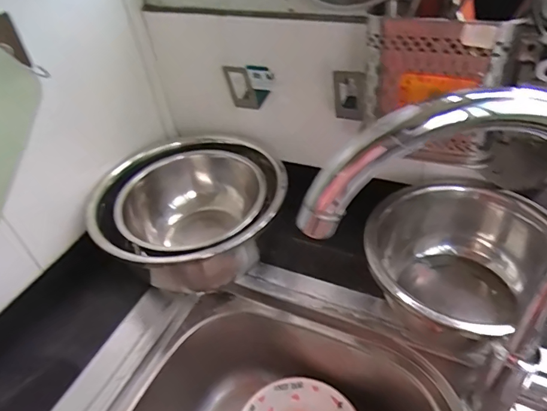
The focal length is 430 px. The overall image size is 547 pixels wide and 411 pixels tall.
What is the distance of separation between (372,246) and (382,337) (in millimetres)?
124

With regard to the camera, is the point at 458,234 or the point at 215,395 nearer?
the point at 458,234

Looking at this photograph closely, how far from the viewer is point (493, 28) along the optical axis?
1.350 ft

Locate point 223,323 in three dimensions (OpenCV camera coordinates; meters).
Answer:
(-0.070, 0.165, 0.605)

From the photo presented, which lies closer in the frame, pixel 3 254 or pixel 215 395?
pixel 3 254

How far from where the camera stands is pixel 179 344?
22.72 inches

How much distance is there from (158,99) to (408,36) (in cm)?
57.6

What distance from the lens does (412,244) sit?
0.58 metres

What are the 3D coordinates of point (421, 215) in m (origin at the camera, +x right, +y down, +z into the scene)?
(0.192, 0.013, 0.564)

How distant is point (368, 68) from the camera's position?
1.591ft

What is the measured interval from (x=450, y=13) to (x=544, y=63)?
0.12m

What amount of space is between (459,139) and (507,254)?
0.15 m

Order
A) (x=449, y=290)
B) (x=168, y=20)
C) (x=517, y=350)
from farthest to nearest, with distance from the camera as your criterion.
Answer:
(x=168, y=20) > (x=449, y=290) > (x=517, y=350)

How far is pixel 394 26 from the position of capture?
0.45m

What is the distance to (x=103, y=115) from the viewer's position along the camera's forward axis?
81.5 centimetres

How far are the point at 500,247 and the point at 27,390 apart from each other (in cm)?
60.1

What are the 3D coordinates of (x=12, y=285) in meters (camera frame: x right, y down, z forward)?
(-0.331, 0.101, 0.549)

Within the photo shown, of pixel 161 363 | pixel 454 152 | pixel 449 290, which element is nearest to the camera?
pixel 454 152

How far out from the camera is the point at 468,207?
1.796ft

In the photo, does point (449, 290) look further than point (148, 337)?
Yes

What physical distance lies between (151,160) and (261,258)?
9.17 inches

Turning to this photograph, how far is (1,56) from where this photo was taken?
17.46 inches

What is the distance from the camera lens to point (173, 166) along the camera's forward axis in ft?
2.21
